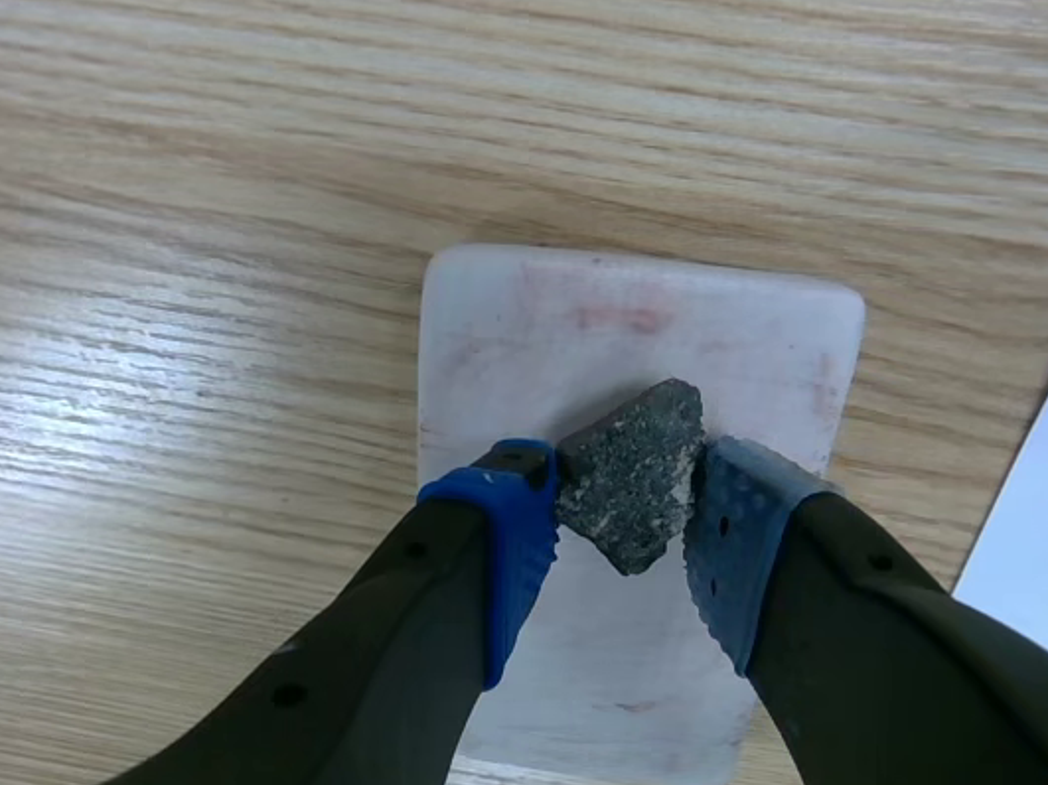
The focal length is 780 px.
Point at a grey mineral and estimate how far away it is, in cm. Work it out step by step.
Location: (632, 464)
Edge pixels: (559, 457), (690, 485)
Size in the image = sqrt((690 - 559)**2 + (485 - 457)**2) = 134 px
Physical size ~ 2.2 cm
Depth = focal length * physical size / size in the image = 780 * 2.2 / 134 = 12.8 cm
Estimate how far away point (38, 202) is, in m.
0.126
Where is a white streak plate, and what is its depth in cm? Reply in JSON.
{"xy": [640, 328], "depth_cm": 11.3}
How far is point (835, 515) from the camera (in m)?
0.105
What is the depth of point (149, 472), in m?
0.149
